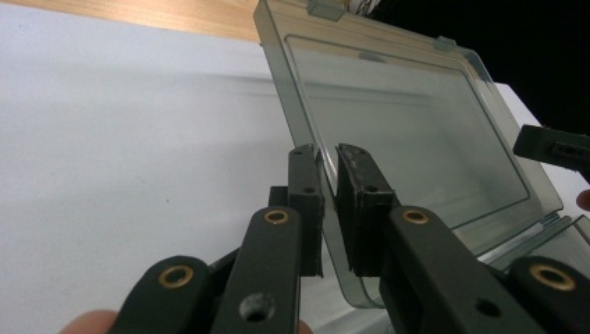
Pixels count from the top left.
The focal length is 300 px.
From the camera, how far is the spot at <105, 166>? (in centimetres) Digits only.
11.1

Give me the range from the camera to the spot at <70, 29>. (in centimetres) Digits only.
13.4

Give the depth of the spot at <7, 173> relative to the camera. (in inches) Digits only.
3.8

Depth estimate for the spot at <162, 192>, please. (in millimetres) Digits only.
116

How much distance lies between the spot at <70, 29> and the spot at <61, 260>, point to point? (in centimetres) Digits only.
10.4

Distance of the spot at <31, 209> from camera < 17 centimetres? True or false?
true

